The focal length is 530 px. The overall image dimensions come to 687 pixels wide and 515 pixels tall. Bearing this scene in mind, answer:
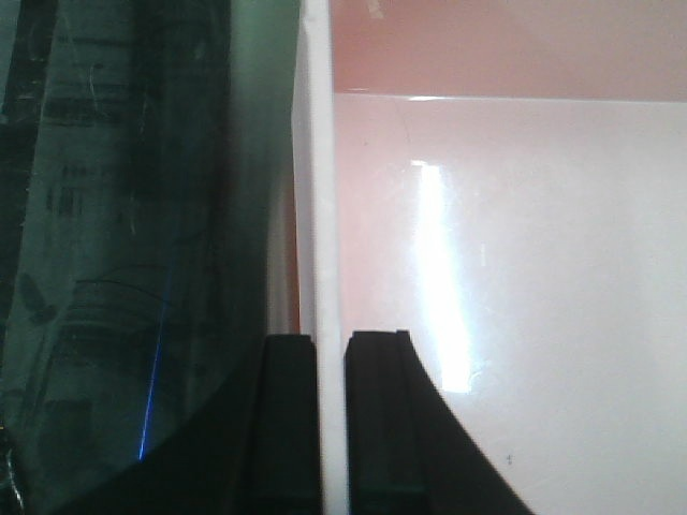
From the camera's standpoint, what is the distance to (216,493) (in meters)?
0.06

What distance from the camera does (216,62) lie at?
10.18 inches

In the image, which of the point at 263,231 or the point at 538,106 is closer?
the point at 538,106

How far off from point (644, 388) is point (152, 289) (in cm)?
19.1

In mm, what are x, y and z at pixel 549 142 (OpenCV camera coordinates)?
(84, -35, 207)

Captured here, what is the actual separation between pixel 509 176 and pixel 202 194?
5.15 inches

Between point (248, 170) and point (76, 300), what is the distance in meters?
0.09

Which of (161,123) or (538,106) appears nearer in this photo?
(538,106)

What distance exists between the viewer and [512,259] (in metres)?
0.20

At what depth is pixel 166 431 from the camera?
21.2 cm

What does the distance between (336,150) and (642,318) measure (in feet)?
0.46

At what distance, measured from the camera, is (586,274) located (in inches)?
7.73

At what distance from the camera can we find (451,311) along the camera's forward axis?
190 millimetres

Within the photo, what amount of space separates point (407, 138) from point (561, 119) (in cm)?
6.1

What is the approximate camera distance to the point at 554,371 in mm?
185

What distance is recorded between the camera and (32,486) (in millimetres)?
196

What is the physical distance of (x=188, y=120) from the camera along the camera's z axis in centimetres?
24.7

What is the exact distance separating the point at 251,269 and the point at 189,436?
156 millimetres

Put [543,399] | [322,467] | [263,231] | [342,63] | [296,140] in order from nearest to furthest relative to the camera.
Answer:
[322,467] < [296,140] < [543,399] < [342,63] < [263,231]

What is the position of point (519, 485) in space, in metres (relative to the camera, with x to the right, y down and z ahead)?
(0.069, 0.093, 0.198)

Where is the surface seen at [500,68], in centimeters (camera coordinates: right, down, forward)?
(6.1, -6.0, 19.5)

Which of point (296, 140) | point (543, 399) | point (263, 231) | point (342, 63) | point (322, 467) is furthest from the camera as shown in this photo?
point (263, 231)
